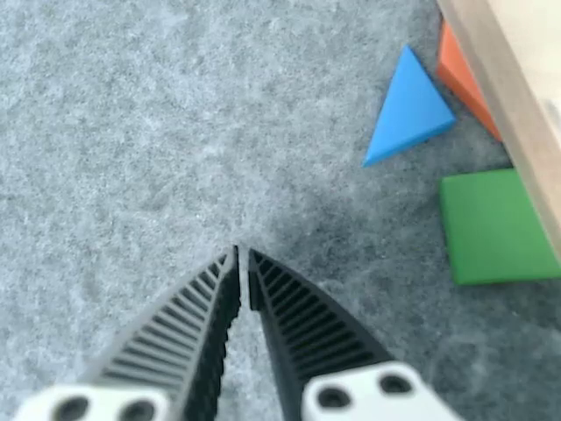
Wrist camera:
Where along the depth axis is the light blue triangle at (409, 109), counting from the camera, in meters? 0.128m
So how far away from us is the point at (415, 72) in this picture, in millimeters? 129mm
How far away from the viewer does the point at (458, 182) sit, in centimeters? 11.5cm
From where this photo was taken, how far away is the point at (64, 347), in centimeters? 15.8cm
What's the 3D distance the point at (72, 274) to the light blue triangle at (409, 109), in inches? 5.6in
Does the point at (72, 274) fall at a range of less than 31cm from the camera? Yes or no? yes
